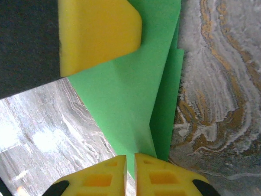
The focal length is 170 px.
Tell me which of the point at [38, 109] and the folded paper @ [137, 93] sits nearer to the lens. The folded paper @ [137, 93]
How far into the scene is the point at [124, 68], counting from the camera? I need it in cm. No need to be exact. 9 centimetres
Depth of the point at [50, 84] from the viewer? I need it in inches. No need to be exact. 5 inches
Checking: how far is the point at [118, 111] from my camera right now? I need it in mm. 99 millimetres
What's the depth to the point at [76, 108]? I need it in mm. 124 millimetres
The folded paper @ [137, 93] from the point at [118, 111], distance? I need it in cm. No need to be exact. 2 centimetres
